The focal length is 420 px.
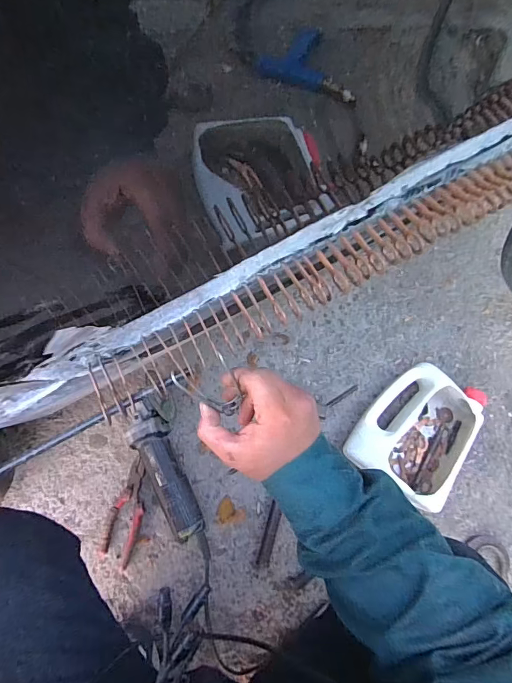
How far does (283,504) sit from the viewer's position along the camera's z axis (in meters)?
0.39

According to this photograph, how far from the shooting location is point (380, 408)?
74.9cm

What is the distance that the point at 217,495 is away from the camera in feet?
2.50

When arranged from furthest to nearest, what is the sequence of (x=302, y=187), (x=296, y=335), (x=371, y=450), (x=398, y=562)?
(x=296, y=335)
(x=371, y=450)
(x=302, y=187)
(x=398, y=562)

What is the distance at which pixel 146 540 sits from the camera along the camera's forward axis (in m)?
0.73

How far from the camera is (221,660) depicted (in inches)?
26.84

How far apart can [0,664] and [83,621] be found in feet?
0.27

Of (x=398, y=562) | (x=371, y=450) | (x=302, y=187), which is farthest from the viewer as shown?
(x=371, y=450)

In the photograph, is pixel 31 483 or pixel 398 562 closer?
pixel 398 562

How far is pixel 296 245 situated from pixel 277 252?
0.02 meters

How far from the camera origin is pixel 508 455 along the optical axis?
2.566ft

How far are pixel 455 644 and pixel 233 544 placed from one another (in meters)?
0.48

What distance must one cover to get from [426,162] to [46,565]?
0.59 meters

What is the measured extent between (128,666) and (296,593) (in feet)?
1.10

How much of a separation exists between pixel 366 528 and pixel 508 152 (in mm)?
416

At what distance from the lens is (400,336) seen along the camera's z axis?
2.771 ft

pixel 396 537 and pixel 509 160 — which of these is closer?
pixel 396 537

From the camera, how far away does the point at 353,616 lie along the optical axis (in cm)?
36.3

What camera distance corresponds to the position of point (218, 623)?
70.4 cm

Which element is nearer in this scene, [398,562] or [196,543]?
[398,562]

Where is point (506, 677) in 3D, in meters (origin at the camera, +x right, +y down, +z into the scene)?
(0.169, 0.227, 0.283)

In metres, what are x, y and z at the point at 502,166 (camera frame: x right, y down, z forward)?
(0.263, -0.187, 0.446)

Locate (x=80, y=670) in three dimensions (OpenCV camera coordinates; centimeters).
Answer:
(-18.1, 33.9, 43.2)
